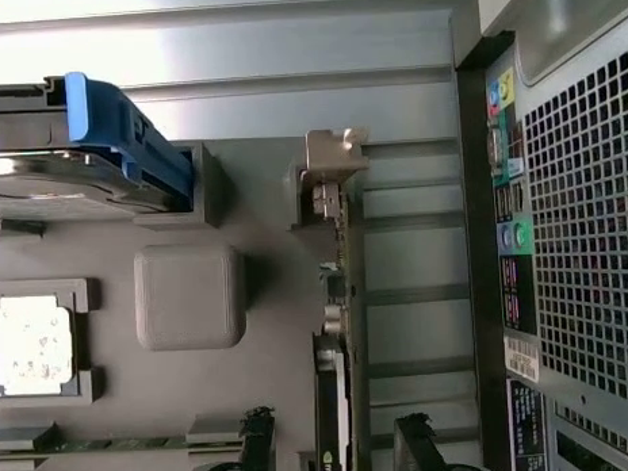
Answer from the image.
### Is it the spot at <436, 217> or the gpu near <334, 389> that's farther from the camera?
The spot at <436, 217>

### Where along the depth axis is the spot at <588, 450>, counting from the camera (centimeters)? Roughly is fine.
23 centimeters

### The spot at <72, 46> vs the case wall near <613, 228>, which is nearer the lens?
The case wall near <613, 228>

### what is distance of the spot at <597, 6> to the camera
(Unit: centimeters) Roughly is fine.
18 centimeters

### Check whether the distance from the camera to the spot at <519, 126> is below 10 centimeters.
No

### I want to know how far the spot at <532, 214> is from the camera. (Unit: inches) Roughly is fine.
9 inches

